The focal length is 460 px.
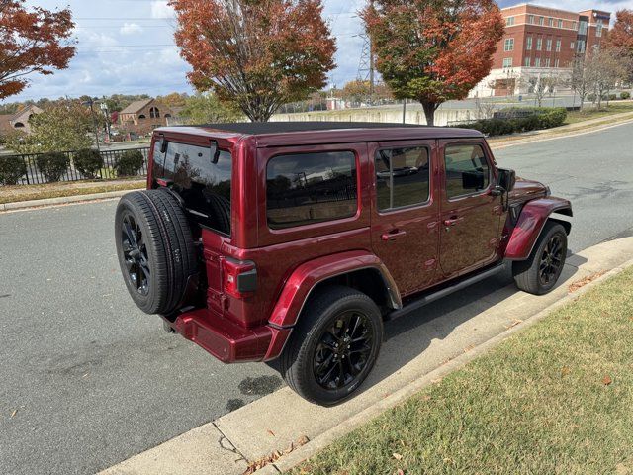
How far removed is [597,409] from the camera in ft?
9.48

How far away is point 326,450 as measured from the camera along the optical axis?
257cm

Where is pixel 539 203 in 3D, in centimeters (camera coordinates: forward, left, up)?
(467, -224, 34)

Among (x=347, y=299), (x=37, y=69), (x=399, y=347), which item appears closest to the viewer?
(x=347, y=299)

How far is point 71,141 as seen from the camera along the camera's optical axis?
36219 mm

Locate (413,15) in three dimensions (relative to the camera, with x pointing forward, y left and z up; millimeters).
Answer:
(19438, -4073, 9282)

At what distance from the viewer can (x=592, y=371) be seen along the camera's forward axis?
3277 millimetres

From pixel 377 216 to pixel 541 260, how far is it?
94.3 inches

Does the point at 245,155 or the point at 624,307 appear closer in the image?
the point at 245,155

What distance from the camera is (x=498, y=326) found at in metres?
4.26

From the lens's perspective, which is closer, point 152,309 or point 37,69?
point 152,309

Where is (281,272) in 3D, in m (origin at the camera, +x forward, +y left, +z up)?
(2.81, 0.21, -0.21)

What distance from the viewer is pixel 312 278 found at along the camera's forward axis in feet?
9.26

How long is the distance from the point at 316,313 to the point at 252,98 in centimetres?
1405

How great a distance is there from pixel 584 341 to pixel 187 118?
163 ft

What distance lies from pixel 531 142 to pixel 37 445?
72.1ft

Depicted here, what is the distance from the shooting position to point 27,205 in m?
9.98

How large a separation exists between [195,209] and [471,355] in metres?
2.30

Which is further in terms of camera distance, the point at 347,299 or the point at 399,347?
the point at 399,347

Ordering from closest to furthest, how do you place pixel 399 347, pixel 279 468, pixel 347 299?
pixel 279 468 < pixel 347 299 < pixel 399 347

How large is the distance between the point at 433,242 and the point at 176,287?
1997 mm

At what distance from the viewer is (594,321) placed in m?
3.98

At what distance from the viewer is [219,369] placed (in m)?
3.61
